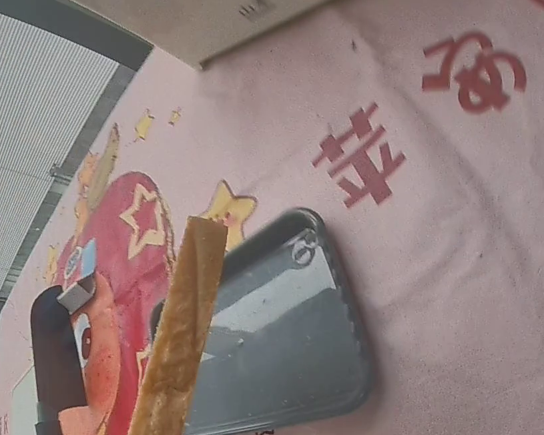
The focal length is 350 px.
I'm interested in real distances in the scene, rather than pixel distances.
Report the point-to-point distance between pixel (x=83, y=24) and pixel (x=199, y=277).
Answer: approx 29.7 inches
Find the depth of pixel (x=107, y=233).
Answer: It's roughly 15.2 inches from the lens.
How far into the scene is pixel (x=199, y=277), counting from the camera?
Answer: Close to 3.6 inches.
